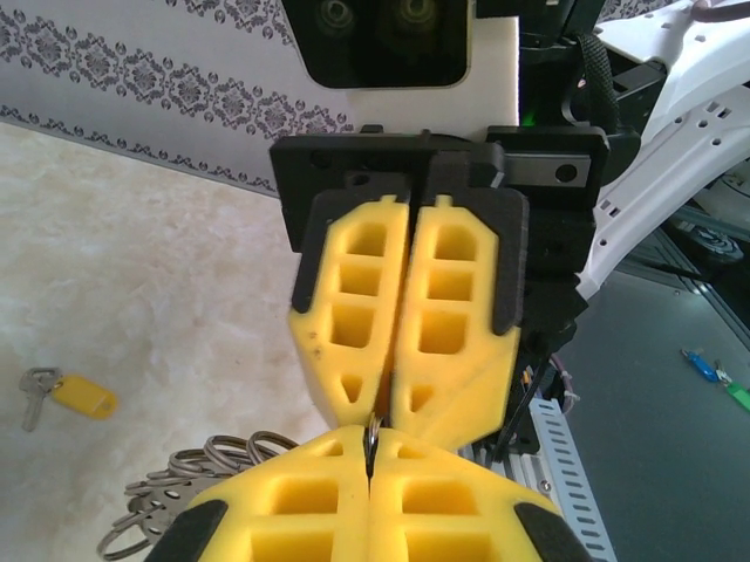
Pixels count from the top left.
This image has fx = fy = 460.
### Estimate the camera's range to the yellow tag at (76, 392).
34.2cm

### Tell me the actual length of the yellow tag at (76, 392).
4.7cm

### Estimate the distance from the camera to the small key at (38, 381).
34.3cm

